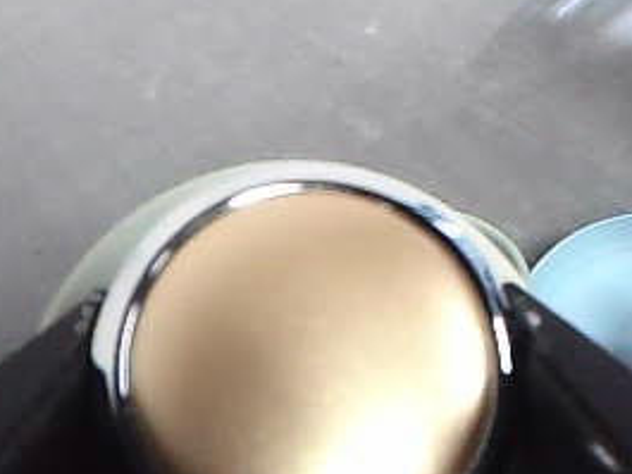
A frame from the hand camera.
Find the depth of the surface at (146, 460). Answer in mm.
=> It's roughly 103 millimeters from the lens.
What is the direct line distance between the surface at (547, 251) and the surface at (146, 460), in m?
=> I'd say 0.458 meters.
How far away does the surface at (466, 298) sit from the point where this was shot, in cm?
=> Roughly 10.8 centimeters.
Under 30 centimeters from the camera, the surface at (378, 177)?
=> Yes.
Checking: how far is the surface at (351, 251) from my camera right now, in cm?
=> 10.8 centimeters.
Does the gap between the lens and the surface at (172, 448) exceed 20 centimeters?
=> No.
